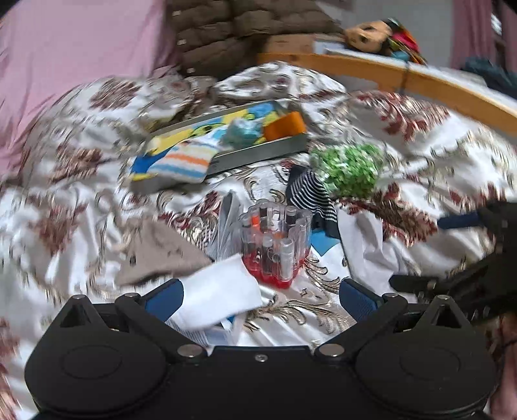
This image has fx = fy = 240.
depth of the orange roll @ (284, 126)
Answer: 41.5 cm
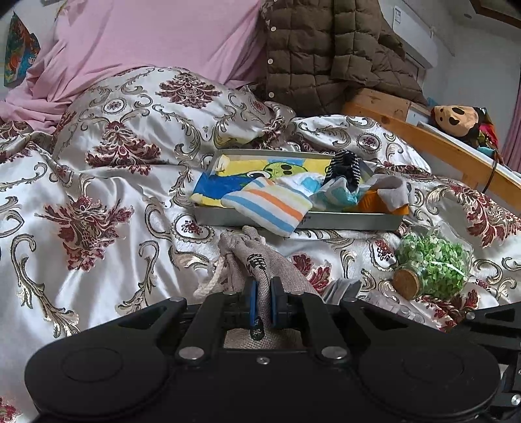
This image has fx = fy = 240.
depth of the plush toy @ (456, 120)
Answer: 53.4 cm
